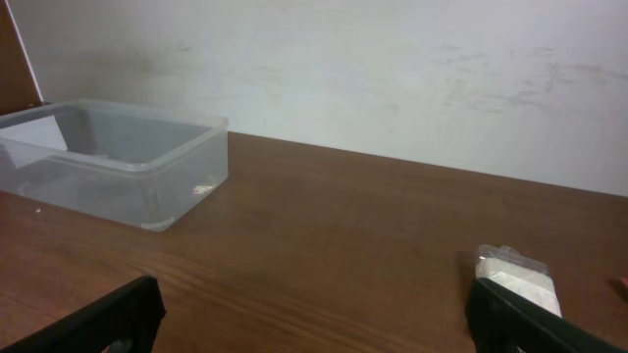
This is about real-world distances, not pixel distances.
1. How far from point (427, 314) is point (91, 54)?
0.927 meters
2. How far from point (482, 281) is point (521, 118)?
0.542 meters
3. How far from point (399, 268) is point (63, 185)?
0.438 meters
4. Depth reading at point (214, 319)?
0.289 meters
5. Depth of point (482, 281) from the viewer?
0.088 meters
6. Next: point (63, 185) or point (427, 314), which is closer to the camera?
point (427, 314)
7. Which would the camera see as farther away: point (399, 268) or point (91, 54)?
point (91, 54)
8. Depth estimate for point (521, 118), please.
0.522 meters
